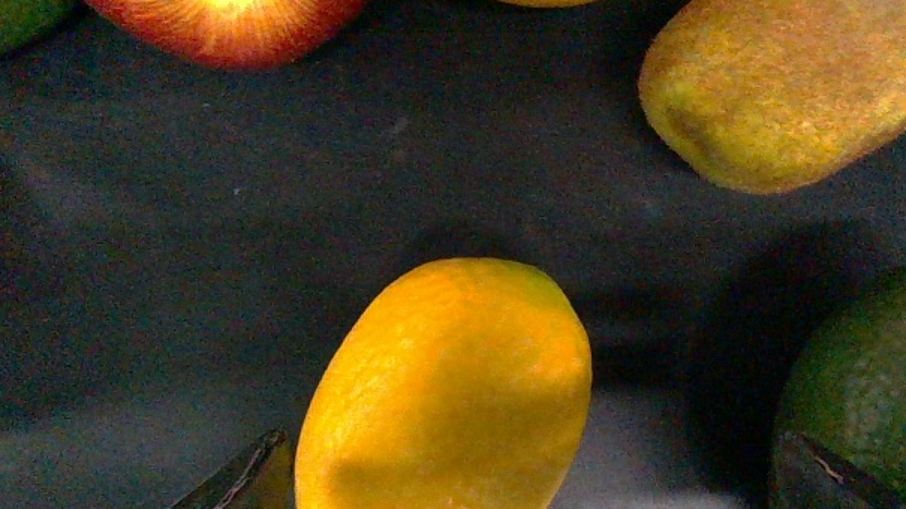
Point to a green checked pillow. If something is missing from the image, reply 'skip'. skip
Give a pixel on a lemon, and its distance along the optical axis in m. If something is missing from the image, reply 'skip'. 441,431, 0.109 m
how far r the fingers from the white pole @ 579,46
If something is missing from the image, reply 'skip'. skip
